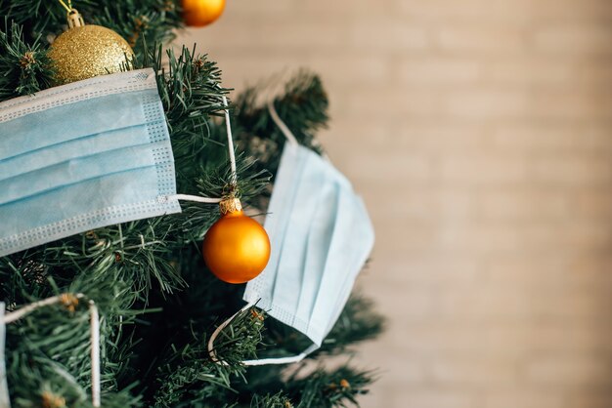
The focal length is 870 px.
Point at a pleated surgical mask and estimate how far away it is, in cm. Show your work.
Position in the image: (308, 246)
Opposite edges: (294, 361), (320, 156)
Apparent span = sqrt((320 - 294)^2 + (361 - 156)^2) = 207 px
Real span ≈ 15.9 cm
Distance from the camera = focal length * real span / apparent span = 870 * 15.9 / 207 = 66.8 cm
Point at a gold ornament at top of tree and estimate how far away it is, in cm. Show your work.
Position in the image: (87, 51)
Opposite edges: (49, 55), (130, 47)
Apparent span = sqrt((130 - 49)^2 + (55 - 47)^2) = 81 px
Real span ≈ 5.3 cm
Distance from the camera = focal length * real span / apparent span = 870 * 5.3 / 81 = 56.9 cm
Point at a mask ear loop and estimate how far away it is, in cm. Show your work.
Position in the image: (257, 361)
Opposite edges: (210, 336), (303, 358)
Apparent span = sqrt((303 - 210)^2 + (358 - 336)^2) = 96 px
Real span ≈ 6.1 cm
Distance from the camera = focal length * real span / apparent span = 870 * 6.1 / 96 = 55.3 cm
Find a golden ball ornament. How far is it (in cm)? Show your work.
Position in the image: (236, 245)
Opposite edges: (230, 198), (240, 282)
Apparent span = sqrt((240 - 230)^2 + (282 - 198)^2) = 85 px
Real span ≈ 5.3 cm
Distance from the camera = focal length * real span / apparent span = 870 * 5.3 / 85 = 54.2 cm
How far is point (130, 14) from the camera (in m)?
0.64
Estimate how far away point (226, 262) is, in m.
0.54
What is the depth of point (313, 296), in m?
0.64
